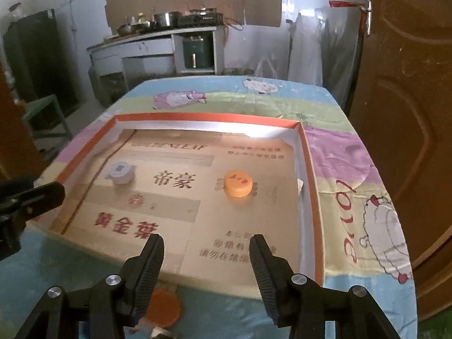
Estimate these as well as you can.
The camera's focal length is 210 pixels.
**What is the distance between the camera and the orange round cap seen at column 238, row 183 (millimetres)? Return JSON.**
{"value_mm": 211}

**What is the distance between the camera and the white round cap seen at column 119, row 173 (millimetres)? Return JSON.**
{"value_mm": 236}

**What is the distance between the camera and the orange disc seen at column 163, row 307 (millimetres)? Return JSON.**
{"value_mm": 138}

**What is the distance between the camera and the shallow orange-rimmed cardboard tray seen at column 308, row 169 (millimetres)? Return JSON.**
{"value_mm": 207}

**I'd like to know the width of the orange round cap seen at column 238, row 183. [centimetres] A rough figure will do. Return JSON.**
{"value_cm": 3}

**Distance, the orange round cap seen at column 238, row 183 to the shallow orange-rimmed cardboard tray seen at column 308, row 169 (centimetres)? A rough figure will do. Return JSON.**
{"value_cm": 8}

